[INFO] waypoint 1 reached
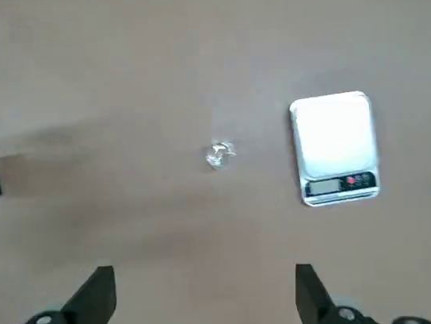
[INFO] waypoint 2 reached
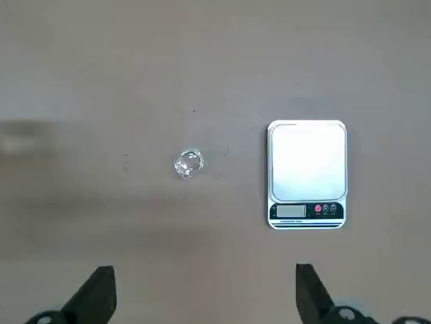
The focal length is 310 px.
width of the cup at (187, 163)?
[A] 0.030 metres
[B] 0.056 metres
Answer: B
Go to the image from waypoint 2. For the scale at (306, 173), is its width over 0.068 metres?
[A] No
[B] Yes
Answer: B
